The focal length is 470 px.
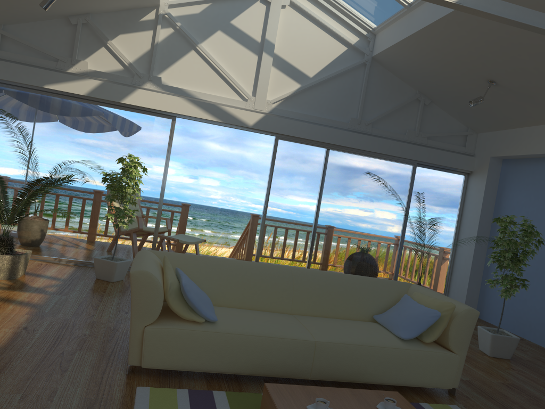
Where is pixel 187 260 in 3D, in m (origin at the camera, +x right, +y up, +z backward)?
(-0.65, -0.43, -3.59)

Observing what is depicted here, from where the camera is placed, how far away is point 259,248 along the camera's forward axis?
614 cm

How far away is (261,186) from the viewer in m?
12.7

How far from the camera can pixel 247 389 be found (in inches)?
116

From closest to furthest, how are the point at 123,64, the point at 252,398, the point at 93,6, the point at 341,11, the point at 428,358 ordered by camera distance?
the point at 252,398 → the point at 428,358 → the point at 93,6 → the point at 123,64 → the point at 341,11

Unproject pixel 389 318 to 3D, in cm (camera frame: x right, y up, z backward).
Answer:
(88, -85, -355)

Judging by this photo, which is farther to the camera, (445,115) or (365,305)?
(445,115)

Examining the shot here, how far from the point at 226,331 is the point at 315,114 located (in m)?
3.96

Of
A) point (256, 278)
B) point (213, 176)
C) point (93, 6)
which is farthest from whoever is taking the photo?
point (213, 176)

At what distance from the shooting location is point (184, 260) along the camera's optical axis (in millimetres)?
3582

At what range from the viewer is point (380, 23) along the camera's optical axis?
6.08m

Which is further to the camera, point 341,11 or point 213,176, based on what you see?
point 213,176

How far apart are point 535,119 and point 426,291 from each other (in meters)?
3.08

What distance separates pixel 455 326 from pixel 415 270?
11.5 feet

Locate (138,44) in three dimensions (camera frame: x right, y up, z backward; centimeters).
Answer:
(-162, 193, -570)

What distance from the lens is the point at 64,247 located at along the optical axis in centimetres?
566

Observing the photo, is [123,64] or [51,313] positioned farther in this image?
[123,64]

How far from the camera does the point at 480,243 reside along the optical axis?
649 cm

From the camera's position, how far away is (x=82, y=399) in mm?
2474

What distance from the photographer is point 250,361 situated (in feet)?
9.67

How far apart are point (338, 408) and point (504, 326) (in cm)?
448

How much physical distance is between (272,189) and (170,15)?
2.47 m

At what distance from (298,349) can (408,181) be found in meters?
4.16
